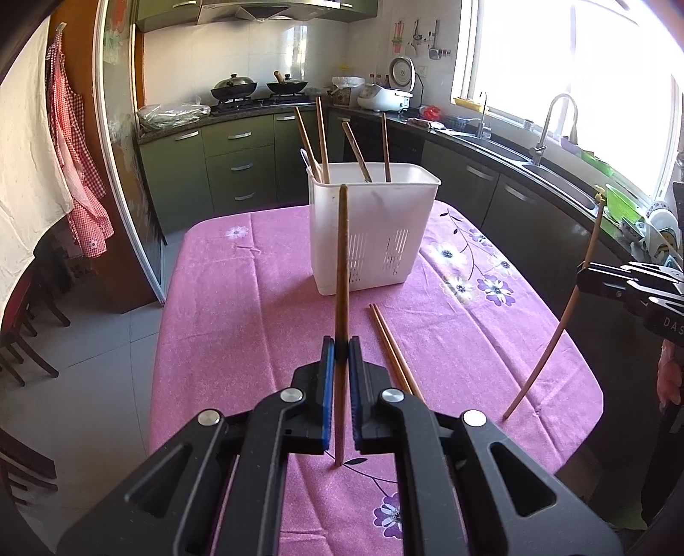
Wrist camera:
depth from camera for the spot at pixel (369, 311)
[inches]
13.2 inches
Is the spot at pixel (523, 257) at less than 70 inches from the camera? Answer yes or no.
Yes
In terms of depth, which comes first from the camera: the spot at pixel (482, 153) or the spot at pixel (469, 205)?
The spot at pixel (482, 153)
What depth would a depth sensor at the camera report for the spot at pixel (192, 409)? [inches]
8.6 inches
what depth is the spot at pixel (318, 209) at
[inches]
10.2 inches
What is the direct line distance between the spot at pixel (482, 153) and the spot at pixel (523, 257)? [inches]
16.7 inches
